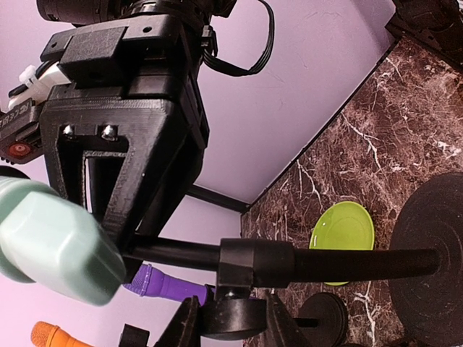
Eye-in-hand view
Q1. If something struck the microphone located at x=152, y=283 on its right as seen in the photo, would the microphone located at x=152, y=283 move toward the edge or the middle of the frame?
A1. the edge

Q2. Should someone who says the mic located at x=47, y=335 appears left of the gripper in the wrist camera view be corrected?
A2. no

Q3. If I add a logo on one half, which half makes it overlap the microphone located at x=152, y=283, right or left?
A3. left

